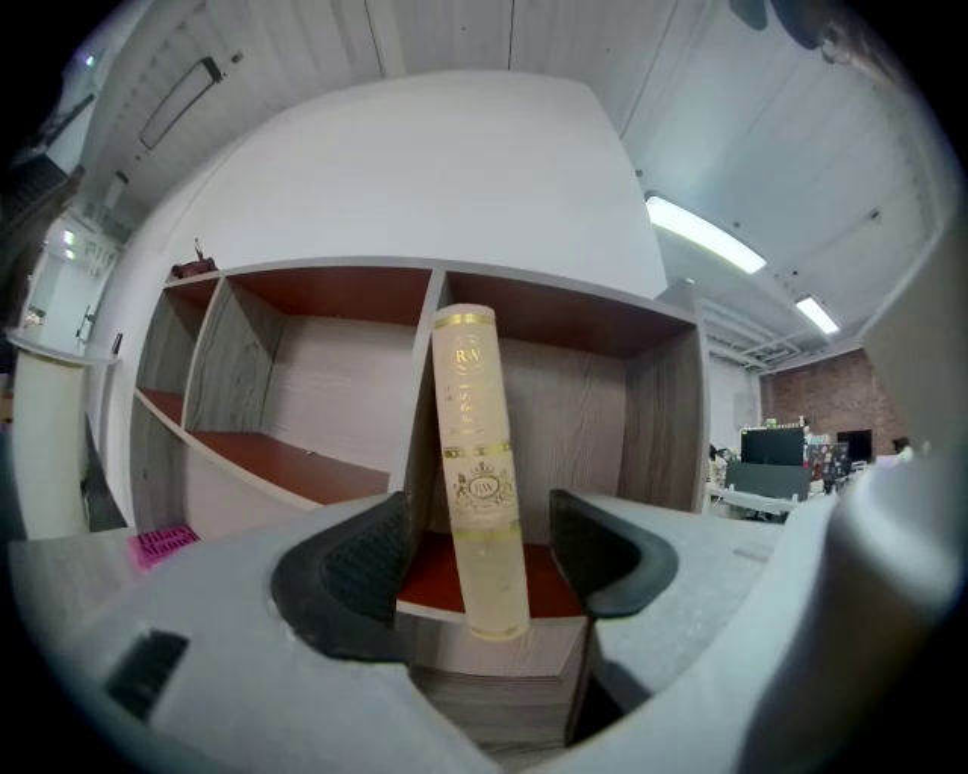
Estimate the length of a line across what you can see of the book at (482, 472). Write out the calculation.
Actual size ≈ 4.2 cm
Edge pixels: (444, 477), (515, 469)
Size in the image = √((515 - 444)² + (477 - 469)²) = 71 px
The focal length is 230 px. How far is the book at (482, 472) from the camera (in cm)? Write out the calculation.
Distance = focal length × actual size / size in the image = 230 × 4.2 / 71 = 13.6 cm
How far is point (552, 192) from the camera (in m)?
0.370
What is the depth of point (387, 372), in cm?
29.2
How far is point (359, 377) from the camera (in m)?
0.290
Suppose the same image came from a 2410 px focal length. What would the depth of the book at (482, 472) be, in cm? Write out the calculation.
Distance = focal length × actual size / size in the image = 2410 × 4.2 / 71 = 142.6 cm
